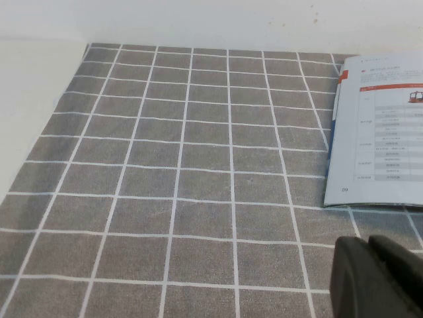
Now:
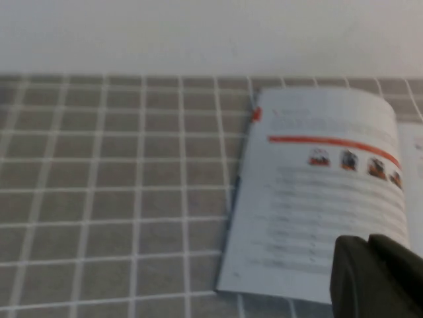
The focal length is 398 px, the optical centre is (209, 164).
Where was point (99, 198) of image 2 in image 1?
[192, 127]
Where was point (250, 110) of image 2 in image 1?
[334, 76]
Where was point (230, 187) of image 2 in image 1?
[325, 129]
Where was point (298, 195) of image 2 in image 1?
[402, 126]
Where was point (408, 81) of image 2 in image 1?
out of view
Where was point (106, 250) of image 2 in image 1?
[203, 164]
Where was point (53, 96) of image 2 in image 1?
[144, 60]
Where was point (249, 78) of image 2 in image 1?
[330, 53]
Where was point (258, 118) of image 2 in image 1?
[345, 77]
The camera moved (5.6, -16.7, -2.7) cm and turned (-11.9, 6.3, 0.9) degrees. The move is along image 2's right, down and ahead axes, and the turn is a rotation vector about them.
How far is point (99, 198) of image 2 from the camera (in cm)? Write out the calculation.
In image 1: (192, 127)
Lens distortion: small
Without the rotation = (192, 127) rotated by (11.9, -6.3, -0.9) degrees = (145, 40)
Disparity in y = 40 - 198 = -158 px
Pixels from centre = 40 - 164 = -124 px
Depth = (focal length * move down - pixels from centre * move ahead) / disparity = (398 * (-16.7) - (-124) * (-2.7)) / (-158) = (-6646.6 - 334.8) / (-158) = -6981.4 / (-158) = 44.2 cm
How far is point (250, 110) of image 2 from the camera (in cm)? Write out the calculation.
In image 1: (334, 76)
Lens distortion: small
Without the rotation = (334, 76) rotated by (11.9, -6.3, -0.9) degrees = (292, -14)
Disparity in y = -14 - 110 = -124 px
Pixels from centre = -14 - 164 = -178 px
Depth = (focal length * move down - pixels from centre * move ahead) / disparity = (398 * (-16.7) - (-178) * (-2.7)) / (-124) = (-6646.6 - 480.6) / (-124) = -7127.2 / (-124) = 57.5 cm
